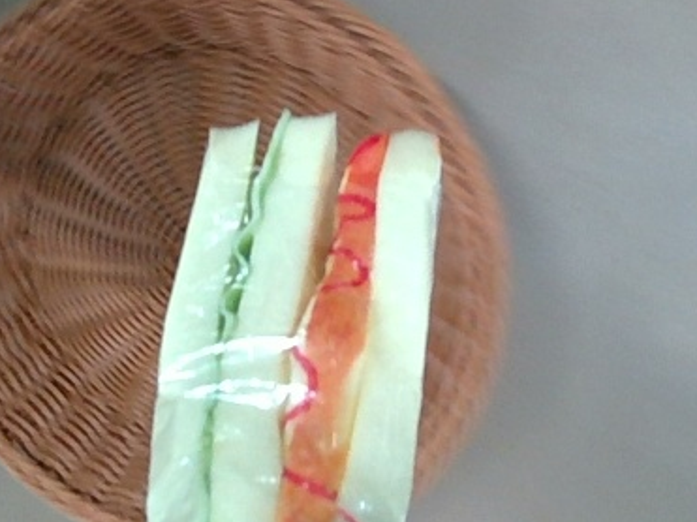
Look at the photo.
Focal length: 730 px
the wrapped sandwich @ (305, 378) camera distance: 119 millimetres.
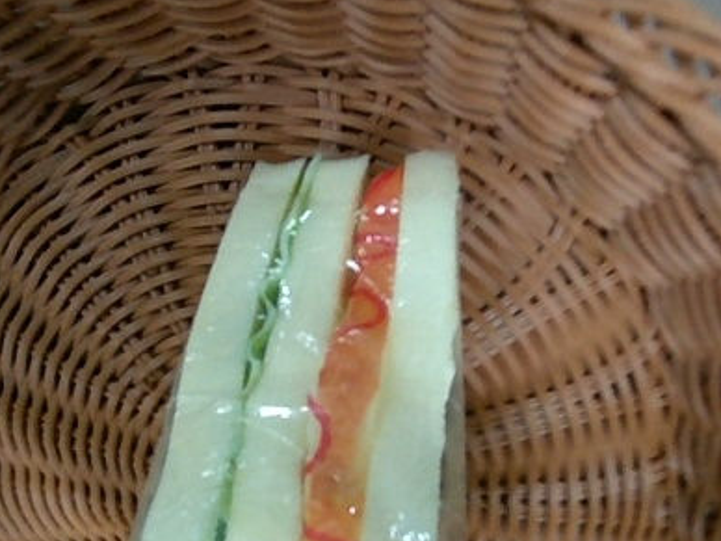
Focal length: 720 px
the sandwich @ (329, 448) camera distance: 118 millimetres.
